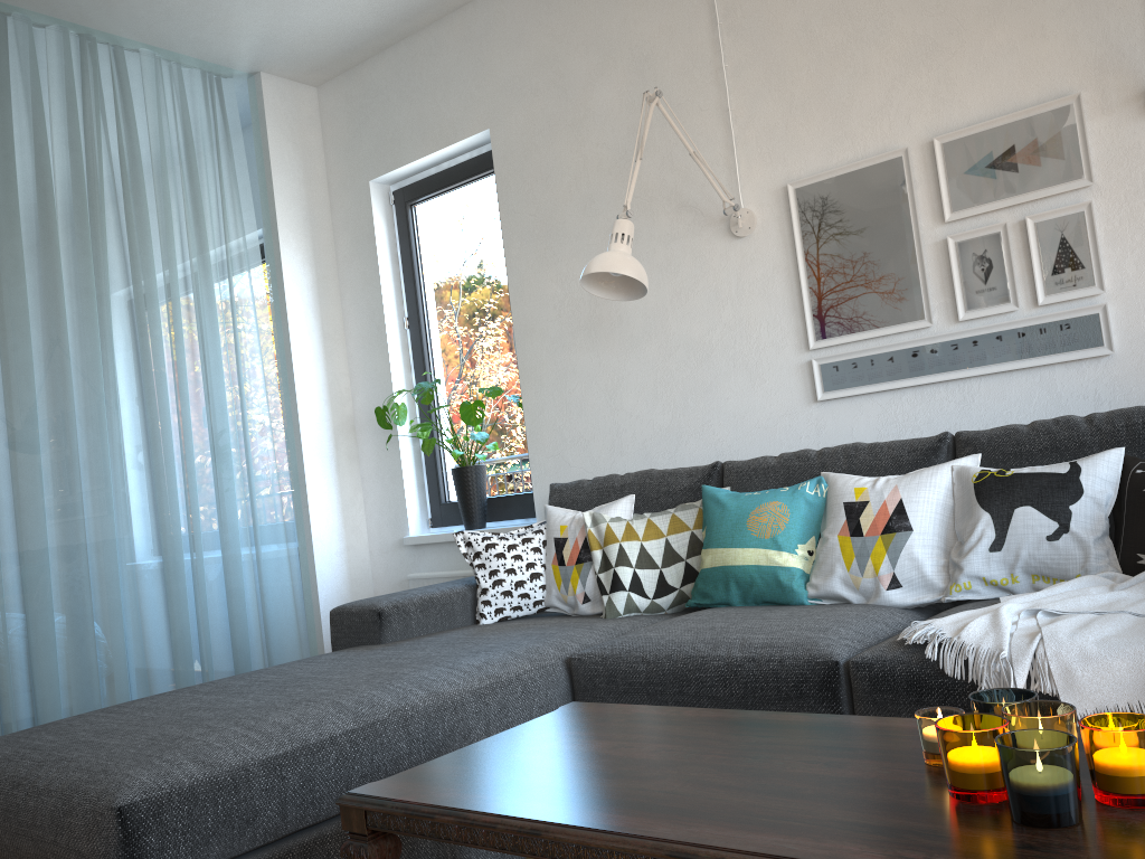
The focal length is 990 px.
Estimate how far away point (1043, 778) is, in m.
0.993
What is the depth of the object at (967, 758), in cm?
112.3
